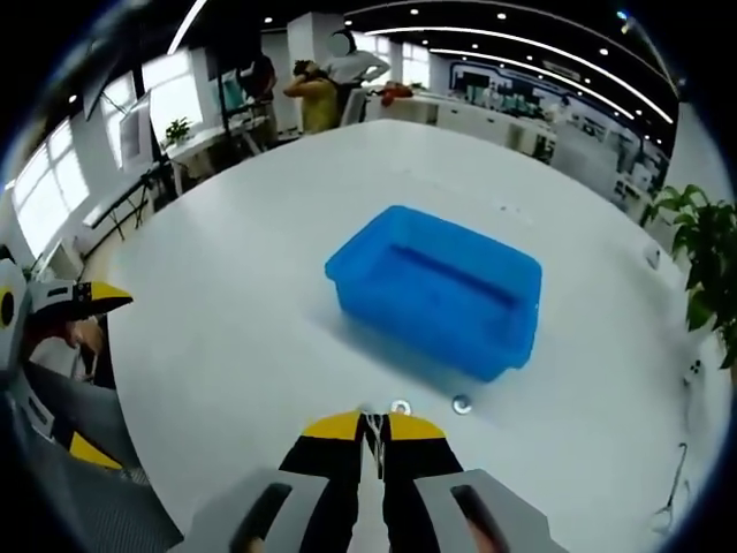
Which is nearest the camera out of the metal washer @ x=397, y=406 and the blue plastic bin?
The metal washer

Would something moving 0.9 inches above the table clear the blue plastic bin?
No

